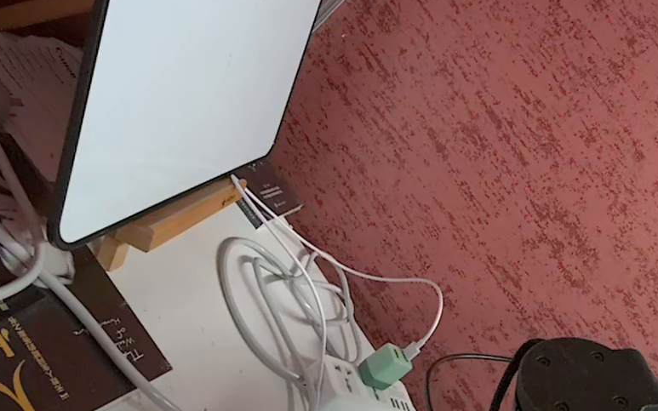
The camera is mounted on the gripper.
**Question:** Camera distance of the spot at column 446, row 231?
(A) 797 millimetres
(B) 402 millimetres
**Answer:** A

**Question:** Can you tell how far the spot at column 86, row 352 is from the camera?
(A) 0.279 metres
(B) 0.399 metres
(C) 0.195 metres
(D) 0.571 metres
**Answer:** B

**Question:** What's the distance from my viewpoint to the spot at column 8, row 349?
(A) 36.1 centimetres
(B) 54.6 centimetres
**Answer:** A

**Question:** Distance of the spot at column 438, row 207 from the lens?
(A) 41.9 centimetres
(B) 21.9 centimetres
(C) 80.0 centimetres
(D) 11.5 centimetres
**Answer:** C

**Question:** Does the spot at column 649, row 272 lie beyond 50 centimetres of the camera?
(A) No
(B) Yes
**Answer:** B

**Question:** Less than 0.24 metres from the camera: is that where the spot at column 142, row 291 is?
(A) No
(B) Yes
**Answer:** A

